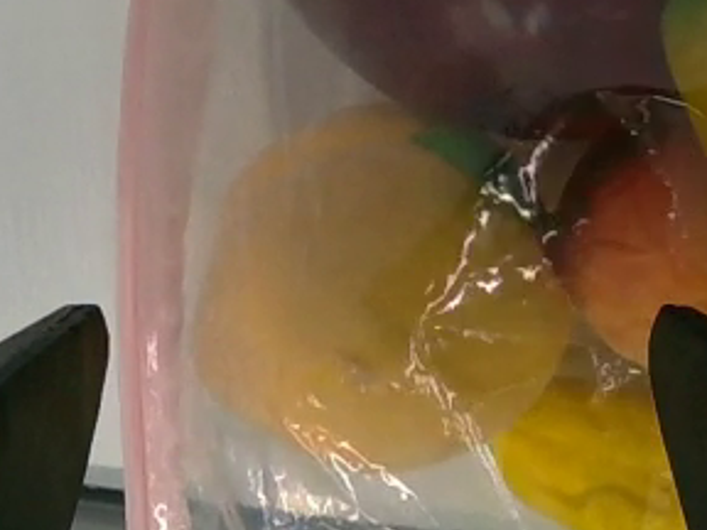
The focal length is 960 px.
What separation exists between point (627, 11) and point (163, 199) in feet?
0.499

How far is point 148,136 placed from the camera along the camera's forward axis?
264mm

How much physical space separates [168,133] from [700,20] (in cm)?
16.1

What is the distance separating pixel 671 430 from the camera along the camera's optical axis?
0.468 feet

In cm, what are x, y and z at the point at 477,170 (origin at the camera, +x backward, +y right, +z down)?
(-17.6, 2.3, -1.7)

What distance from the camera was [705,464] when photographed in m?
0.128

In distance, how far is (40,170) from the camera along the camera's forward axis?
0.908 feet

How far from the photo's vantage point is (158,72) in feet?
0.843

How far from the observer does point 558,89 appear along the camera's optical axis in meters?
0.164

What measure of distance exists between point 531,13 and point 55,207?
0.169m

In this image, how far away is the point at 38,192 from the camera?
280mm

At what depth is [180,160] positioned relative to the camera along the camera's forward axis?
0.263 metres

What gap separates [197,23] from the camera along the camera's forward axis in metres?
0.249

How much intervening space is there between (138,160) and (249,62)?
0.144 ft

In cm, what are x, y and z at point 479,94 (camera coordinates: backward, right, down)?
(-17.0, 2.3, -3.1)

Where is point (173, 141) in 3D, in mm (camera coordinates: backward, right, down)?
(-262, -49, -34)

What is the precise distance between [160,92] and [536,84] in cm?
12.7
